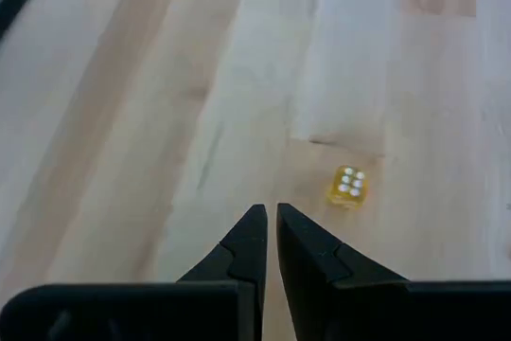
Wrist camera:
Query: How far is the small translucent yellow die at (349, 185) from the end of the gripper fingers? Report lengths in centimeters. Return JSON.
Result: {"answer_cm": 3.9}
